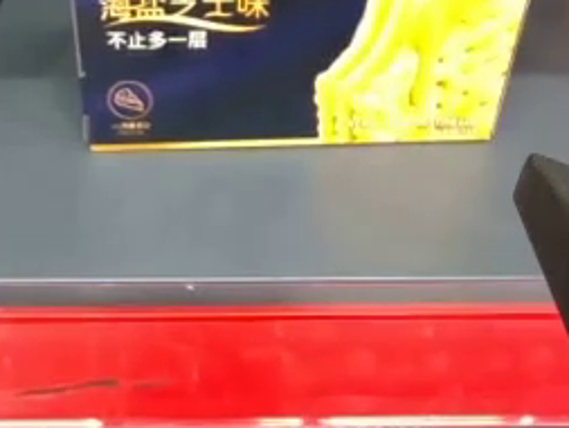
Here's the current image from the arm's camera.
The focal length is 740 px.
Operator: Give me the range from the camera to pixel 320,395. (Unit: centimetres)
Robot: 22.8cm, roughly.
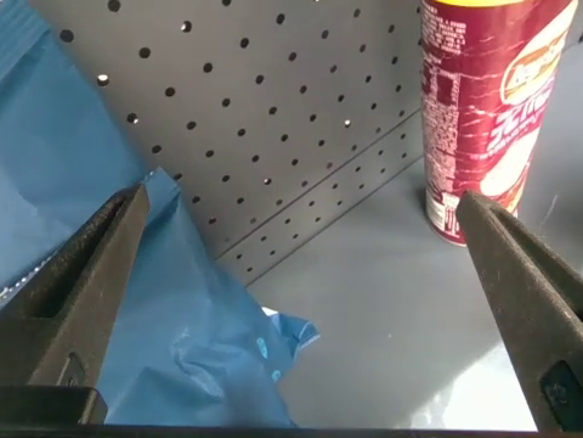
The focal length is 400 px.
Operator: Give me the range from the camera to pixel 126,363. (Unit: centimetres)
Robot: 15.3cm, roughly.
